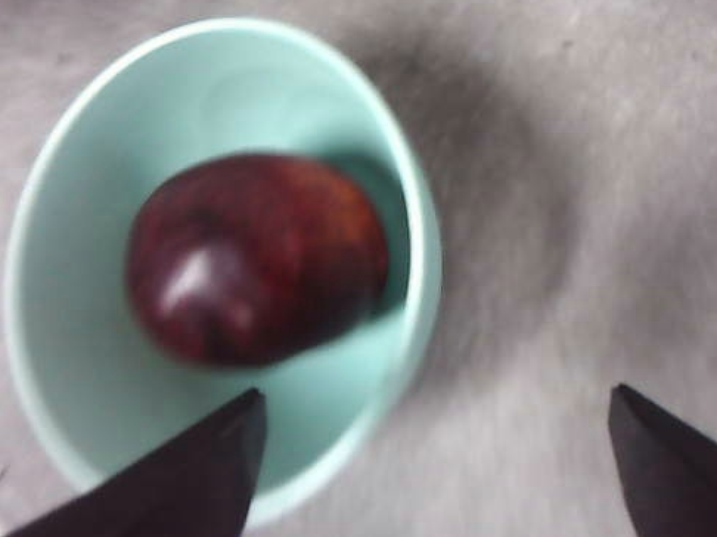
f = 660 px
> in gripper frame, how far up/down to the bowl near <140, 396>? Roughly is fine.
0.03 m down
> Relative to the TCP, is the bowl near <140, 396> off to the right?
no
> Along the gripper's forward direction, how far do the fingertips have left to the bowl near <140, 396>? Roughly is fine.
0.05 m
